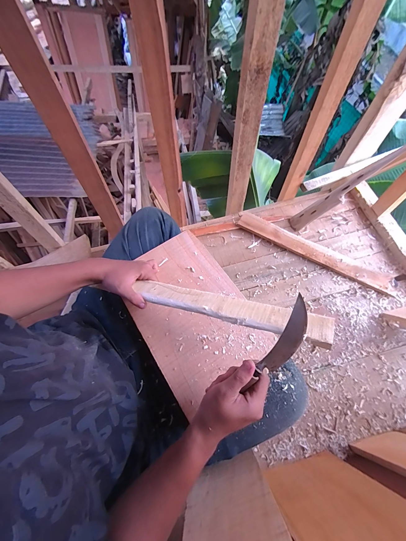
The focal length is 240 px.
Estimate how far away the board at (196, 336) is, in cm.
46.3
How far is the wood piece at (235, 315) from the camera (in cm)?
35.1
